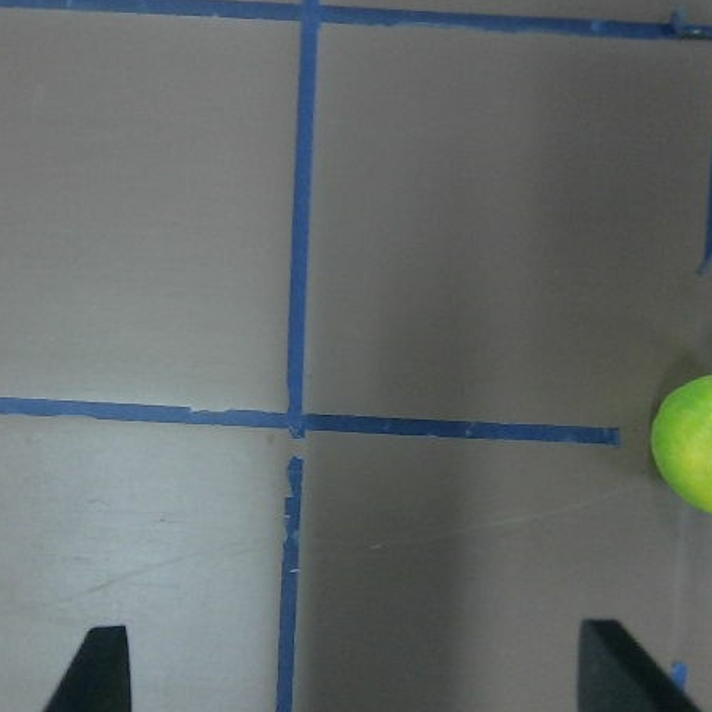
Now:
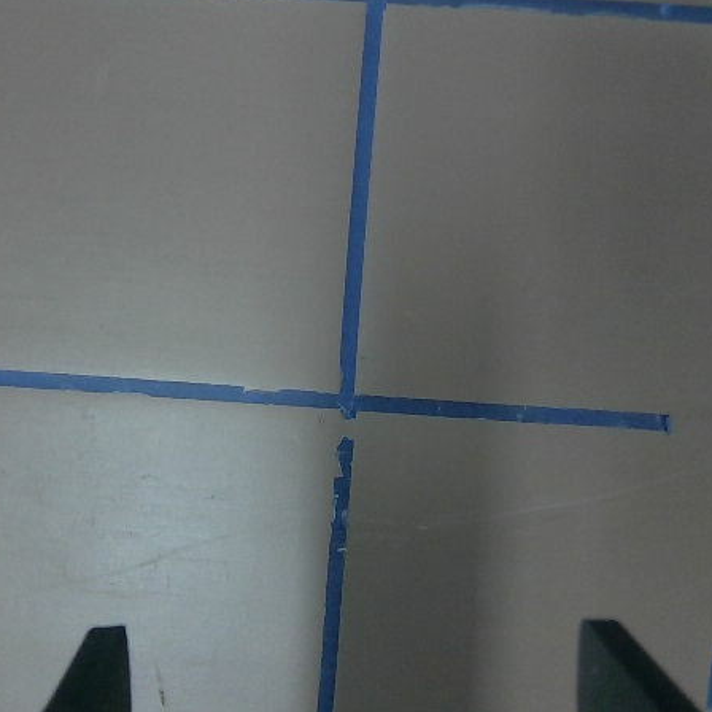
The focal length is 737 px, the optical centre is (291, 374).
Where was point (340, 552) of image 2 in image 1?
[293, 573]
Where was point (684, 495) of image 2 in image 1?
[634, 507]
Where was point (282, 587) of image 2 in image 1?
[234, 609]
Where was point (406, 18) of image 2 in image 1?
[340, 37]
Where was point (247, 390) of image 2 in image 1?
[194, 411]
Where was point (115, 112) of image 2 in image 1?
[55, 133]
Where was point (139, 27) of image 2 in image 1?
[77, 49]
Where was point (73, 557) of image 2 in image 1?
[22, 583]
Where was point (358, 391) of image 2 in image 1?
[306, 410]
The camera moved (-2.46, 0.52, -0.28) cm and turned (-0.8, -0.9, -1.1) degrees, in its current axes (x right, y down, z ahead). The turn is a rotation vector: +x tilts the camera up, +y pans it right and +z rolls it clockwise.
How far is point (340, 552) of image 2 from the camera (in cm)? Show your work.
Match in image 1: (293, 573)
Lens distortion: small
Corrected for the turn = (293, 573) rotated by (0.8, 0.9, 1.1) degrees = (301, 562)
Parallax in x = 301 - 340 = -39 px
Pixels from centre = 301 - 291 = 10 px
Depth = (focal length · move right - pixels from centre · move ahead) / parallax = (737 · (-2.46) - 10 · (-0.28)) / (-39) = (-1813.02 - (-2.8)) / (-39) = -1810.22 / (-39) = 46.4 cm
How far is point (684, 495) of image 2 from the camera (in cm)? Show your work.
Match in image 1: (634, 507)
Lens distortion: small
Corrected for the turn = (634, 507) rotated by (0.8, 0.9, 1.1) degrees = (645, 504)
Parallax in x = 645 - 684 = -39 px
Pixels from centre = 645 - 291 = 354 px
Depth = (focal length · move right - pixels from centre · move ahead) / parallax = (737 · (-2.46) - 354 · (-0.28)) / (-39) = (-1813.02 - (-99.12)) / (-39) = -1713.9 / (-39) = 43.9 cm
